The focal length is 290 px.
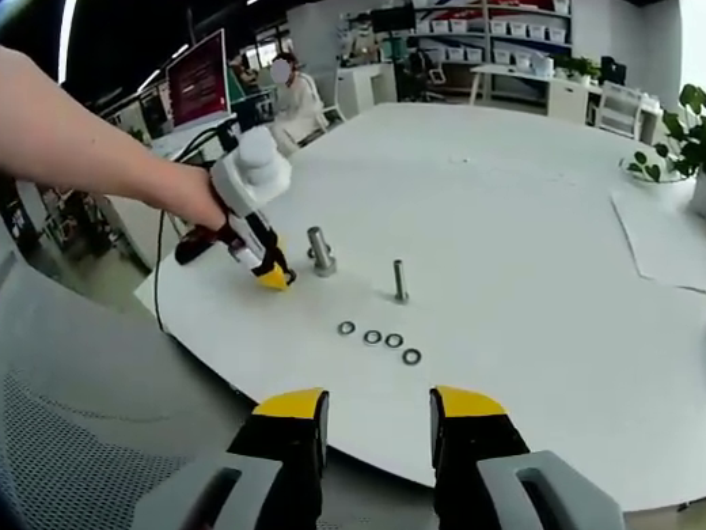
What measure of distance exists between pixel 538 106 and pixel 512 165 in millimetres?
4679

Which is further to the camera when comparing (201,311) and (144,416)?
(201,311)

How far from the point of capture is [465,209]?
0.440 metres

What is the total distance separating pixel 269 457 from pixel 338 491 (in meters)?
0.192

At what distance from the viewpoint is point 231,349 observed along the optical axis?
1.063 feet

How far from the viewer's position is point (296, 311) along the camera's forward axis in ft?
1.153

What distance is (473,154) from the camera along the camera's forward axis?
59.4 centimetres

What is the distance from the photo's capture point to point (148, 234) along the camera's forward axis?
5.709 ft

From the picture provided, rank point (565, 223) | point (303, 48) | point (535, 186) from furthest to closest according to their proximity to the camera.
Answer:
point (303, 48) > point (535, 186) > point (565, 223)

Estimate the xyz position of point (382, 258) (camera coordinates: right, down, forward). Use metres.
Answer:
(0.040, -0.008, 0.392)

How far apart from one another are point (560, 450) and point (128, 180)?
0.475m

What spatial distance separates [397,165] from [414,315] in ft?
1.336

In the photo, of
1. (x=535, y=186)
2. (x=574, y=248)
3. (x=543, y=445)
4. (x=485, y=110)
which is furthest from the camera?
(x=485, y=110)

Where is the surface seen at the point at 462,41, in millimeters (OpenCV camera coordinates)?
(2048, -4317, 3950)

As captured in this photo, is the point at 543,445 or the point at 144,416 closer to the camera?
the point at 543,445

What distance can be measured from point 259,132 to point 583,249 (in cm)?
45.4

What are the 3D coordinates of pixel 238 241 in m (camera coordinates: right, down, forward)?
(-0.132, -0.027, 0.309)

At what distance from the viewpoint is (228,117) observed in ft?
1.994

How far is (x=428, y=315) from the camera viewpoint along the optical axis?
1.012ft

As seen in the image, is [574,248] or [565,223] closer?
[574,248]

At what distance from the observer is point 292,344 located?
1.036 feet

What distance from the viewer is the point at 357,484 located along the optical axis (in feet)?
0.635

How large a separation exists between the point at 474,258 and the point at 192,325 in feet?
1.347
